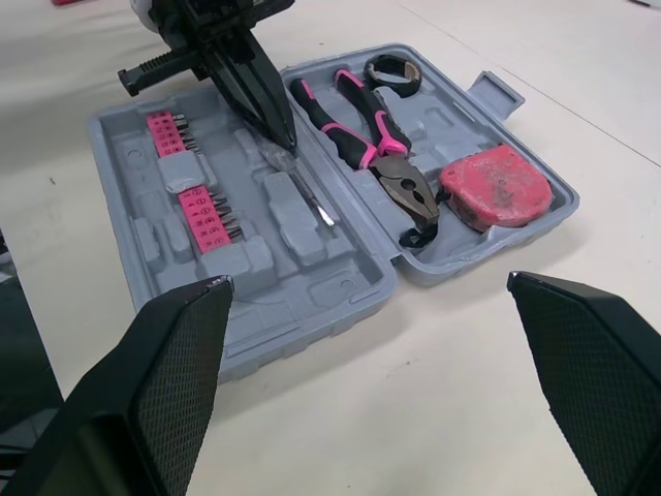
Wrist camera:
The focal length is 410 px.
Question: Am I right that pixel <185, 388> is closer to the camera than pixel <258, 398>, or not? (yes/no)
Answer: yes

Question: What's the distance from my viewpoint to pixel <64, 89>?
Answer: 304 mm

Question: Range to pixel <196, 212>?
Answer: 222 mm

Question: Estimate the camera's range to pixel <389, 277>.
Answer: 200 mm

Question: What distance separates pixel <258, 398> from pixel <196, 212>?
Answer: 106 mm

Question: Let me know the depth of pixel <370, 266>.
Answer: 207 mm

Question: How far would I have to move to get from pixel <185, 388> to pixel <370, 266> in a straight line?
Answer: 144 mm

